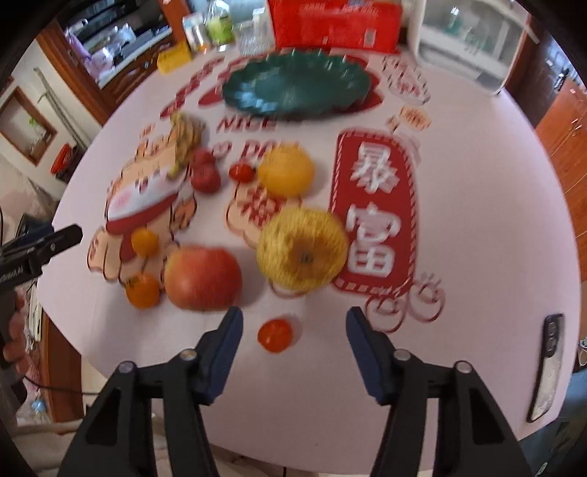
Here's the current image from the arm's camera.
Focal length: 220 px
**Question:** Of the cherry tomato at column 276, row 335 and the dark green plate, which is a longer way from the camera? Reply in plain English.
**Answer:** Out of the cherry tomato at column 276, row 335 and the dark green plate, the one further from the camera is the dark green plate.

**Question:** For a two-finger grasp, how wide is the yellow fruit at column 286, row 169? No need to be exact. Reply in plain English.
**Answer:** Measured across, the yellow fruit at column 286, row 169 comes to 5 cm.

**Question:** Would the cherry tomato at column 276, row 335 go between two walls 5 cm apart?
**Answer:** yes

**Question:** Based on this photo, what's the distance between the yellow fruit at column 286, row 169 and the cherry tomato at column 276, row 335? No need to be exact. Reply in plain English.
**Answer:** The yellow fruit at column 286, row 169 and the cherry tomato at column 276, row 335 are 14 cm apart.

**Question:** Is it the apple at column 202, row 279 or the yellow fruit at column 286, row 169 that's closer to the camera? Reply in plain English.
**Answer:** Weighing the apple at column 202, row 279 against the yellow fruit at column 286, row 169 for camera distance, the nearer is the apple.

